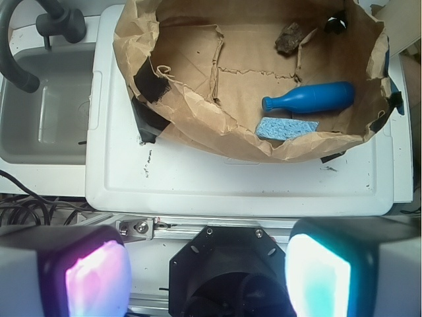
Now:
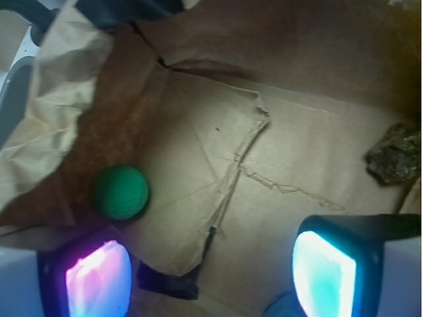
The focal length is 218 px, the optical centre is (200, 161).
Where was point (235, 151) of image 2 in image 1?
[211, 61]
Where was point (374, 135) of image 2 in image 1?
[276, 36]
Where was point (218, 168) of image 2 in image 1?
[206, 72]
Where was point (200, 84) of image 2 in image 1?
[180, 31]
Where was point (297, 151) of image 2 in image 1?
[243, 52]
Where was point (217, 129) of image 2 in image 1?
[198, 52]
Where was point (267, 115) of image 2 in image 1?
[223, 36]
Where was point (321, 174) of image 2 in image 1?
[257, 60]
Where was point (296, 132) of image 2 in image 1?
[239, 44]
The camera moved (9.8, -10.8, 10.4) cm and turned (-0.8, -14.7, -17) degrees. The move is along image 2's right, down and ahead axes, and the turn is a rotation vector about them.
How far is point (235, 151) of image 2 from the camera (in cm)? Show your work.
In image 1: (211, 61)
Lens distortion: small
Without the rotation = (211, 61) rotated by (0.8, 14.7, 17) degrees = (301, 67)
Disparity in y = 67 - 151 = -84 px
Pixels from centre = 67 - 161 = -94 px
Depth = (focal length * move down - pixels from centre * move ahead) / disparity = (218 * (-10.8) - (-94) * 10.4) / (-84) = (-2354.4 - (-977.6)) / (-84) = -1376.8 / (-84) = 16.4 cm
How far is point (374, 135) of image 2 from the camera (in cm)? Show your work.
In image 1: (276, 36)
Lens distortion: too large to triangulate
Estimated depth: about 14.1 cm
